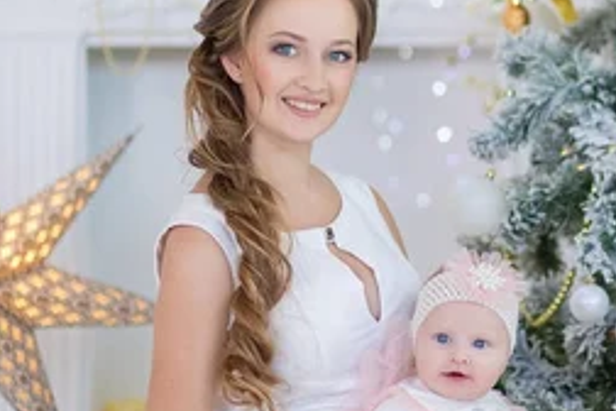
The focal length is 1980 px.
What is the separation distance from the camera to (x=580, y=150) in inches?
125

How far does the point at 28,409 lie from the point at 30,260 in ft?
0.92

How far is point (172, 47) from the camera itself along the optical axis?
4.22 metres

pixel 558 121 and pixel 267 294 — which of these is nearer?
pixel 267 294

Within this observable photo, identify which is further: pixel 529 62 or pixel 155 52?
pixel 155 52

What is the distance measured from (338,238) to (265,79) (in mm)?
237

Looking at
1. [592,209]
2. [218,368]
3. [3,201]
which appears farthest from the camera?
[3,201]

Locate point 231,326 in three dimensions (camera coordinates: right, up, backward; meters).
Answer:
(-0.10, -0.16, -2.55)

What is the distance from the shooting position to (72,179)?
3.81 metres

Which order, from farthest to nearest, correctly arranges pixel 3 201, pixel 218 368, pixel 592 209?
pixel 3 201
pixel 592 209
pixel 218 368

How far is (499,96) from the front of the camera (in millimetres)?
3410

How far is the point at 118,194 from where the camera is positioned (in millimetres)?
4273

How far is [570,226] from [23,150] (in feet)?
4.30

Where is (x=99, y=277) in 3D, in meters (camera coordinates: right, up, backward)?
(-0.45, -0.15, -4.27)

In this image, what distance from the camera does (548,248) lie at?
3.35m

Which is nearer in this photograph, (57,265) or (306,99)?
(306,99)

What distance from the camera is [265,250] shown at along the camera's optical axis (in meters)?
2.55

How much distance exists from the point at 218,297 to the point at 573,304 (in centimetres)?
77

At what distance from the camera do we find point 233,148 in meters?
2.66

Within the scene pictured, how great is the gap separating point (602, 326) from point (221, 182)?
2.76ft

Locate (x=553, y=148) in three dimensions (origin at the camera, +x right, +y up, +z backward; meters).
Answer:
(0.40, 0.09, -3.25)

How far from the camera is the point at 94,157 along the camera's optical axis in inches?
158

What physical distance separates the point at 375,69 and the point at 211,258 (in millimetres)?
1764
